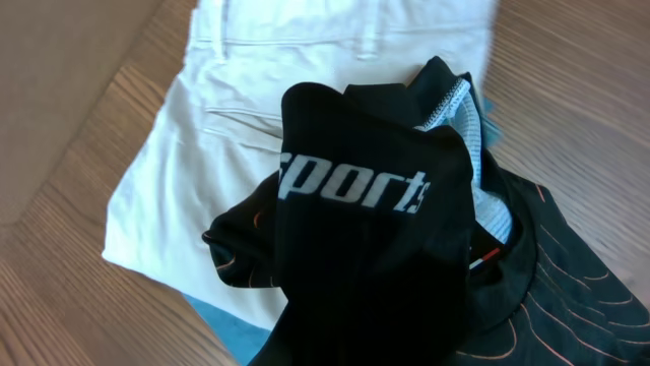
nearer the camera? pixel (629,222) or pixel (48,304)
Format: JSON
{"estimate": "pixel (629,222)"}
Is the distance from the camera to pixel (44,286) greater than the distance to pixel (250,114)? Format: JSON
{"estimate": true}
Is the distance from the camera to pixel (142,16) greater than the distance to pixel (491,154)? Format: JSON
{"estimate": true}
